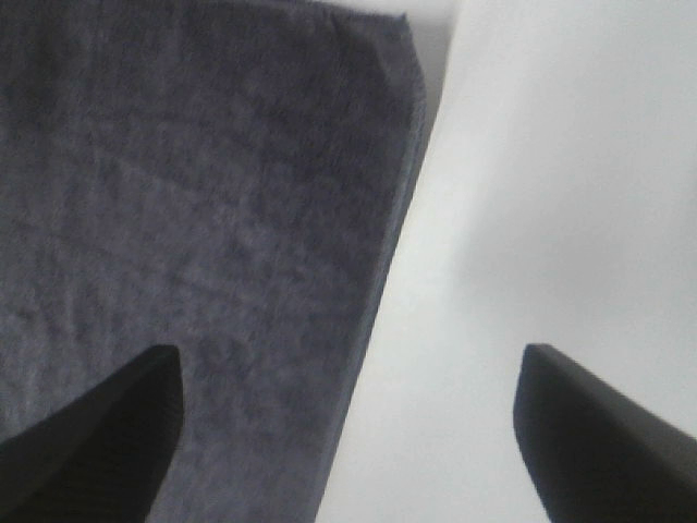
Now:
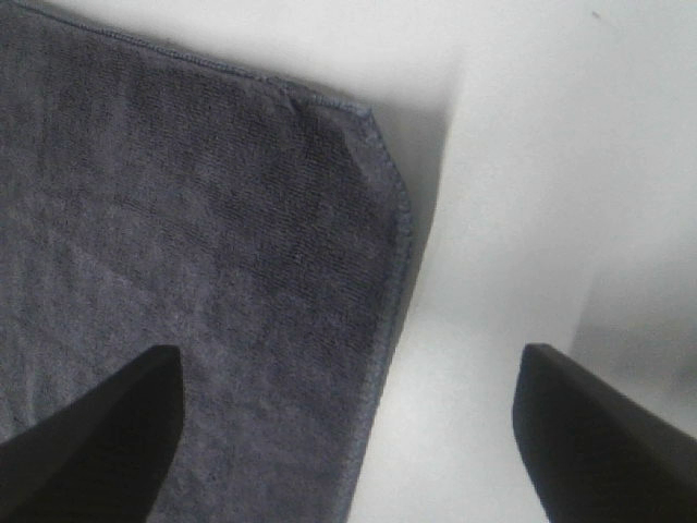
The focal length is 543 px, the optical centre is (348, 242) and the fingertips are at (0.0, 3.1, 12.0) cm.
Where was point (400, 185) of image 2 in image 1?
[419, 77]
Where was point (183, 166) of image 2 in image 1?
[231, 83]
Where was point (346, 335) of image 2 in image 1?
[370, 203]
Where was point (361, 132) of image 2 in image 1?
[392, 36]
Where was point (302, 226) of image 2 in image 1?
[335, 122]
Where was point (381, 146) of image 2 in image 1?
[409, 44]
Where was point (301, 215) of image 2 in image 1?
[334, 113]
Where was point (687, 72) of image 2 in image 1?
out of view
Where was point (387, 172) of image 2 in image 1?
[410, 67]
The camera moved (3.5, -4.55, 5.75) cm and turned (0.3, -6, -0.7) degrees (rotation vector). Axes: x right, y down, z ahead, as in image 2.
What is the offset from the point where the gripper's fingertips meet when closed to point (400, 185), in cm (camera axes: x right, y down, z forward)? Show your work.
Same point in image 1: (419, 77)
Lens distortion: small
With the camera's turn undone = (419, 77) rotated by (-0.3, 6, 0.7) degrees = (480, 78)
Shift in y = 78 − 185 = -107 px
Pixels from centre = 78 − 242 = -164 px
Depth = (focal length × move down − pixels from centre × move ahead) ÷ shift = (543 × (-4.55) − (-164) × 5.75) ÷ (-107) = (-2470.65 − (-943)) ÷ (-107) = -1527.65 ÷ (-107) = 14.3 cm
Right of the camera = (x − centre x) × depth ÷ focal length = (400 − 348) × 14.3 ÷ 543 = 1.4 cm
Down from the camera = (y − centre y) × depth ÷ focal length = (185 − 242) × 14.3 ÷ 543 = -1.5 cm
Offset = (right, down, depth) − fingertips = (1.4, -1.5, 14.3) − (0.0, 3.1, 12.0) = (1.4, -4.6, 2.3) cm
Would the fingertips close on that exact spot? no
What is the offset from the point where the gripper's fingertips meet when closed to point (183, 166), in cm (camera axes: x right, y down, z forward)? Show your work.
Same point in image 1: (231, 83)
Lens distortion: small
With the camera's turn undone = (231, 83) rotated by (-0.3, 6, 0.7) degrees = (291, 88)
Shift in x = 291 − 183 = 108 px
Pixels from centre = 291 − 348 = -57 px
Depth = (focal length × move right − pixels from centre × move ahead) ÷ shift = (543 × 3.5 − (-57) × 5.75) ÷ 108 = (1900.5 − (-327.75)) ÷ 108 = 2228.25 ÷ 108 = 20.6 cm
Right of the camera = (x − centre x) × depth ÷ focal length = (183 − 348) × 20.6 ÷ 543 = -6.3 cm
Down from the camera = (y − centre y) × depth ÷ focal length = (166 − 242) × 20.6 ÷ 543 = -2.9 cm
Offset = (right, down, depth) − fingertips = (-6.3, -2.9, 20.6) − (0.0, 3.1, 12.0) = (-6.3, -6.0, 8.6) cm
Would the fingertips close on that exact spot? no
